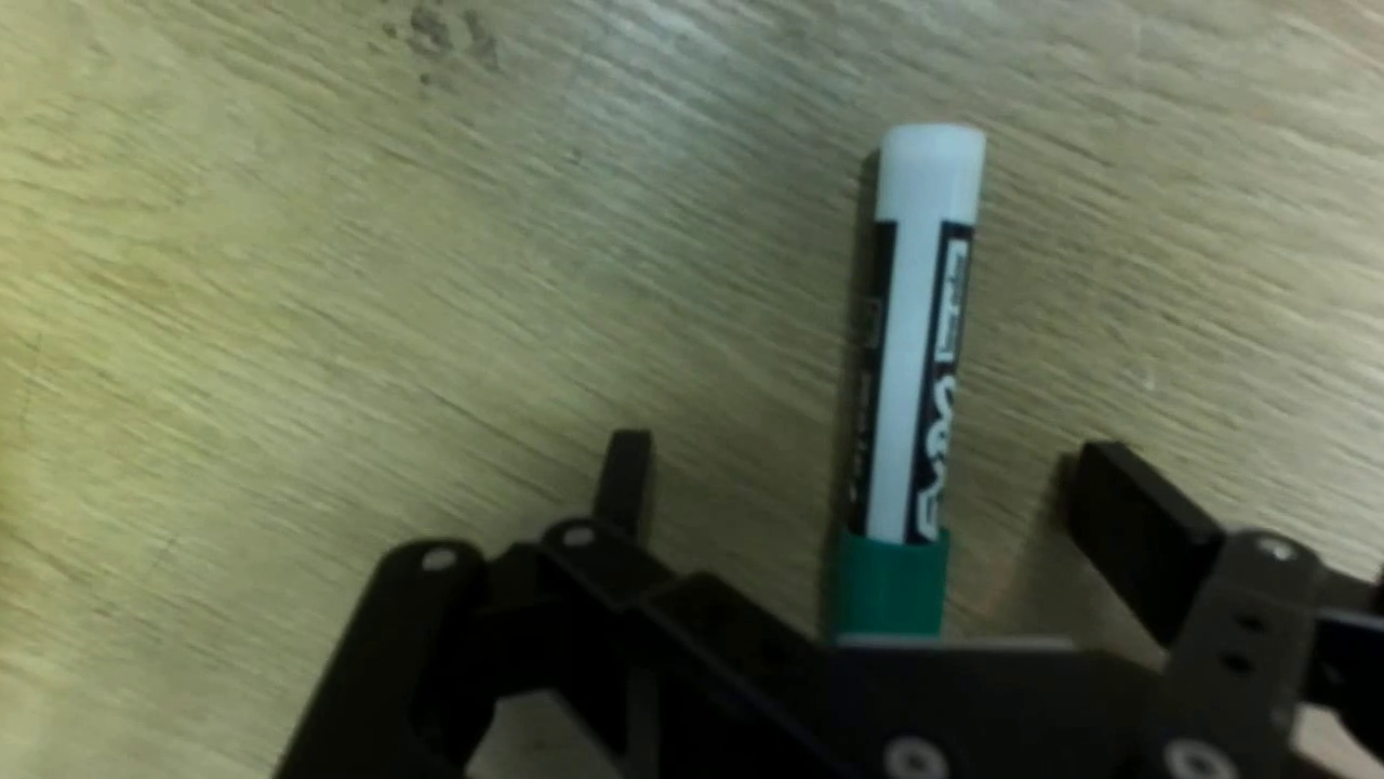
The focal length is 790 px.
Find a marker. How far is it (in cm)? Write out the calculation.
Position in the image: (895, 542)
Opposite edges: (860, 379), (955, 388)
Size in pixels = √((955 - 860)² + (388 - 379)²) = 95 px
Physical size ≈ 1.8 cm
Depth = focal length × physical size / size in pixels = 790 × 1.8 / 95 = 15.0 cm
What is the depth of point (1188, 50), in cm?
15.9
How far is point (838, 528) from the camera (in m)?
0.172
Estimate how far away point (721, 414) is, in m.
0.170
